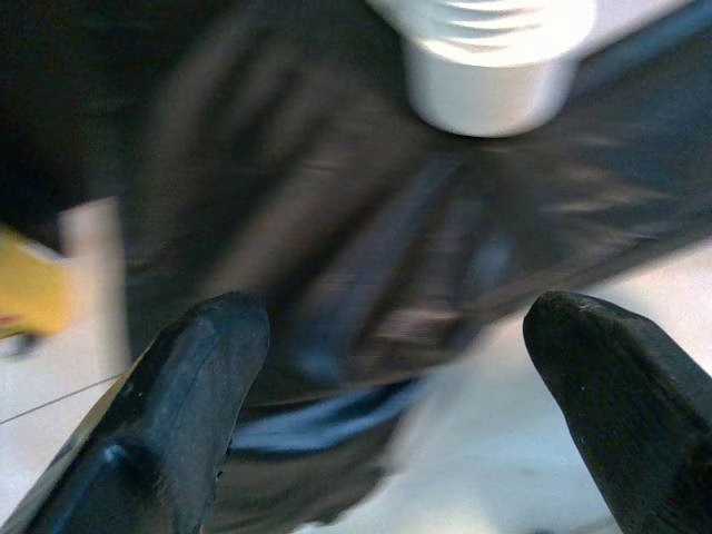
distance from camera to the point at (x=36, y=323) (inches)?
33.1

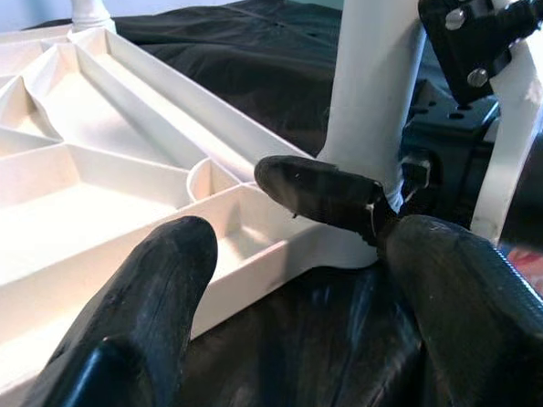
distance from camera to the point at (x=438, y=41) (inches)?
5.1

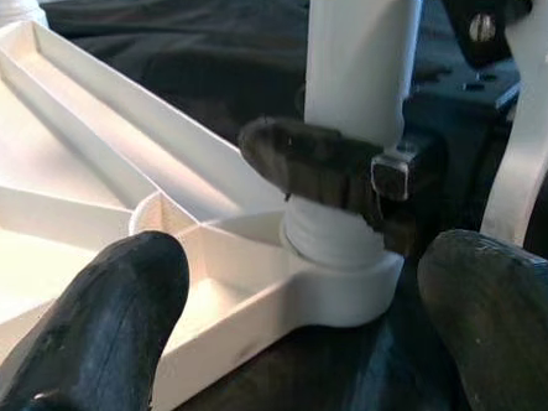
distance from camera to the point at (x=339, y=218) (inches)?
7.0

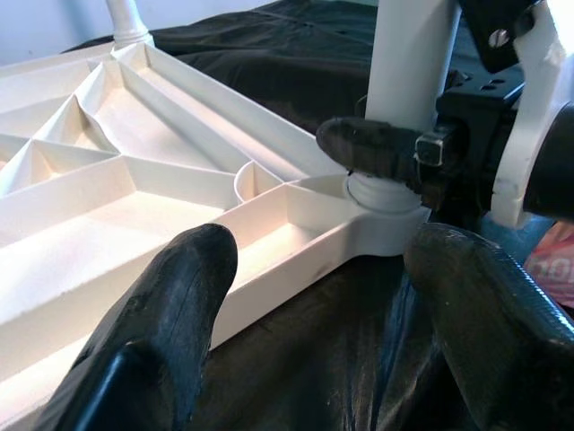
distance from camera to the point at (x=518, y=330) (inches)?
2.4

